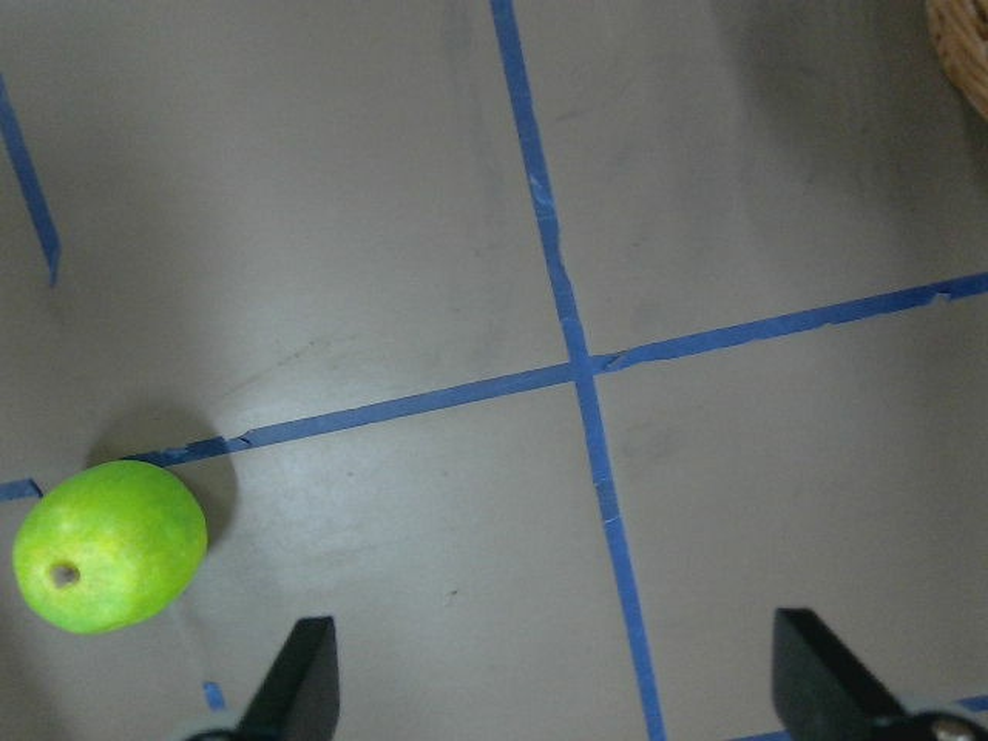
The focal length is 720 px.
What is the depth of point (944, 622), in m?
0.39
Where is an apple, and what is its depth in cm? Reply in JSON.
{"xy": [111, 547], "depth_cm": 32.7}
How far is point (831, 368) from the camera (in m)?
0.36
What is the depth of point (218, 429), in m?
0.38
